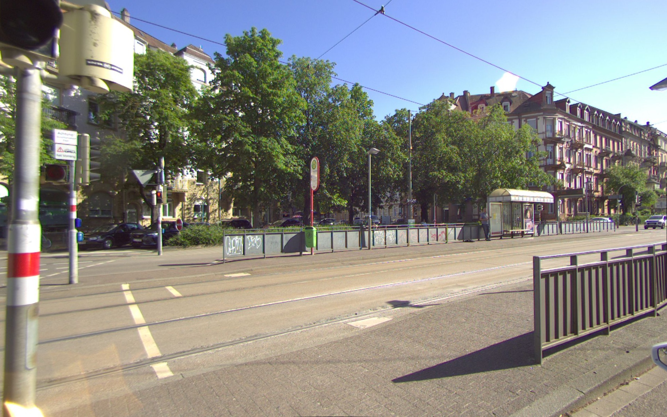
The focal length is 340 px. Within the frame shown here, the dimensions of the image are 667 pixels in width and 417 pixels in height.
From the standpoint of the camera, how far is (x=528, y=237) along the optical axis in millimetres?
18832

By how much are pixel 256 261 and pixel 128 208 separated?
25.6 metres

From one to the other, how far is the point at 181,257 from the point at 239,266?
202 inches

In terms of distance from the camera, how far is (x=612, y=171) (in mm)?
55087

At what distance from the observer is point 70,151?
26.1 ft

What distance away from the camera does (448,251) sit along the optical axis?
13.8 metres

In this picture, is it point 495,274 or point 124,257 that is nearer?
point 495,274

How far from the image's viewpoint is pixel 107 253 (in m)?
15.3

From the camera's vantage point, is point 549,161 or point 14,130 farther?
point 549,161

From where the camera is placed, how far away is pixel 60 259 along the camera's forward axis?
13.3 metres

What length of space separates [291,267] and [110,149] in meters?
20.2

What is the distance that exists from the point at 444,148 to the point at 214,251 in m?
21.8

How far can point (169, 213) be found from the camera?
34804mm

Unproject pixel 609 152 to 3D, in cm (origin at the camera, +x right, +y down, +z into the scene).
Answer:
(5049, -1044, 6315)

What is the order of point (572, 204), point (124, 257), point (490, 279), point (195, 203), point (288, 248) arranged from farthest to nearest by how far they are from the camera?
1. point (572, 204)
2. point (195, 203)
3. point (124, 257)
4. point (288, 248)
5. point (490, 279)

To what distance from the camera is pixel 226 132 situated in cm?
2268

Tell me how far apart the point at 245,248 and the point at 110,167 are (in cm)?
1733

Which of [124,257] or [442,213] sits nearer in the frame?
[124,257]

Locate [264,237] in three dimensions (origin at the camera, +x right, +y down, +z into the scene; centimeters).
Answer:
(-248, 87, 1181)

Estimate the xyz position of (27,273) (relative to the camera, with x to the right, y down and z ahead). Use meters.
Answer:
(-8.63, 1.67, 9.57)

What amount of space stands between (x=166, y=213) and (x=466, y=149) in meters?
29.8

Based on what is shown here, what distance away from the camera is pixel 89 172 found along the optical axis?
8.09 meters

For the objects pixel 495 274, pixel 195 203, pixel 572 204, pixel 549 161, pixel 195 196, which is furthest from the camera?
pixel 572 204
